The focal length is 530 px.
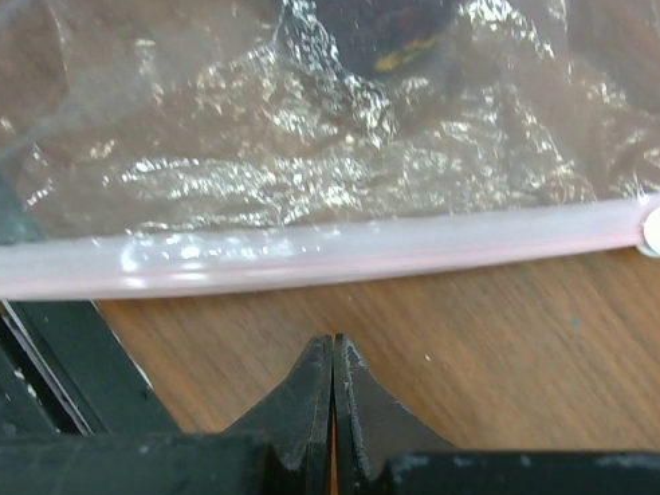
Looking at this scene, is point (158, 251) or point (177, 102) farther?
point (177, 102)

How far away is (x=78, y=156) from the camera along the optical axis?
19.4cm

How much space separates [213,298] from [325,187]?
5.9 cm

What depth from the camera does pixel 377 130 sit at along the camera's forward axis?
0.636ft

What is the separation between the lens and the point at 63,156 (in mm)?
194

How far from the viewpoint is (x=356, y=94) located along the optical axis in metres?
0.195

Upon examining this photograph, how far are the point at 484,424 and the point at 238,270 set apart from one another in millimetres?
101

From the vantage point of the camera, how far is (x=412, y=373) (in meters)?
0.186

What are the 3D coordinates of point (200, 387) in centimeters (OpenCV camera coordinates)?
(-4.8, 5.2, 19.4)

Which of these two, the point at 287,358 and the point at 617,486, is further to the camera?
the point at 287,358

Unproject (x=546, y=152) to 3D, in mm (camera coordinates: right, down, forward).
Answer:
(77, -34, 188)

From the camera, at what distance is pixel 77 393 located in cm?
19.8

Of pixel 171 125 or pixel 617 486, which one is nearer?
pixel 617 486

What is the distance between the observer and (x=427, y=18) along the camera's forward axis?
19.3 centimetres

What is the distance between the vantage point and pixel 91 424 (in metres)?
0.196

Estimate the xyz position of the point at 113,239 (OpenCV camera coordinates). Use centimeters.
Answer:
(-7.3, -0.3, 17.9)

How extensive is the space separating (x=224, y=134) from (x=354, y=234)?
6.2 centimetres

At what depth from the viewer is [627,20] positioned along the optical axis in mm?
194

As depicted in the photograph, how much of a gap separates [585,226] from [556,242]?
0.038ft

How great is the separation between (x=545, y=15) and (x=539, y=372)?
130 mm

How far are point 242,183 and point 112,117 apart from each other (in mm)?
55

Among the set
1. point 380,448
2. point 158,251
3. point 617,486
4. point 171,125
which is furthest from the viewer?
point 171,125

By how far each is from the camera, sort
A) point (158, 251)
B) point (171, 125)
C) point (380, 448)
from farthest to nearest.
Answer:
point (171, 125), point (158, 251), point (380, 448)
